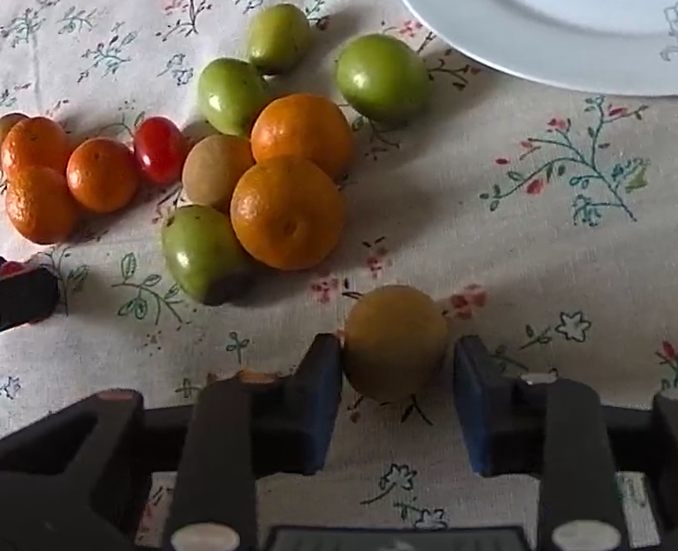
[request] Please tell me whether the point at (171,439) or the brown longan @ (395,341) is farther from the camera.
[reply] brown longan @ (395,341)
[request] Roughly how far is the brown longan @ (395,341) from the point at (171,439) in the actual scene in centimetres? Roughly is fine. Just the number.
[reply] 6
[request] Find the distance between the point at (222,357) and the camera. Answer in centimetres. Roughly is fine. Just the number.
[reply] 20
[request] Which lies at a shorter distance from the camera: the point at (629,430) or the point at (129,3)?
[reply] point at (629,430)
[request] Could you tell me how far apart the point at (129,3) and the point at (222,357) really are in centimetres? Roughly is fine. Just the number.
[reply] 23
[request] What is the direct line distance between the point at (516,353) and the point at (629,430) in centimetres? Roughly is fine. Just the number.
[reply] 8
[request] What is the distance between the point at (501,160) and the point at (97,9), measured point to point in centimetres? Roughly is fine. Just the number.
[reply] 27
